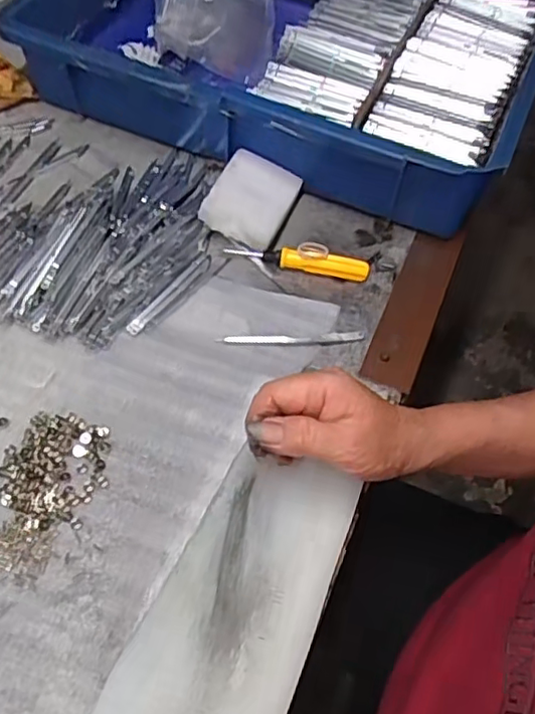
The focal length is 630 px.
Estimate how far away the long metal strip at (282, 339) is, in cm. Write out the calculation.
Edges: (221, 343), (364, 338)
True span ≈ 10.6 cm
Span in pixels = √((364 - 221)² + (343 - 338)²) = 143 px
Distance = focal length × true span / span in pixels = 630 × 10.6 / 143 = 46.7 cm
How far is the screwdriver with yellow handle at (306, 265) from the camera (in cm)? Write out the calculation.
Edges: (225, 248), (369, 275)
True span ≈ 11.5 cm
Span in pixels = √((369 - 225)² + (275 - 248)²) = 147 px
Distance = focal length × true span / span in pixels = 630 × 11.5 / 147 = 49.3 cm
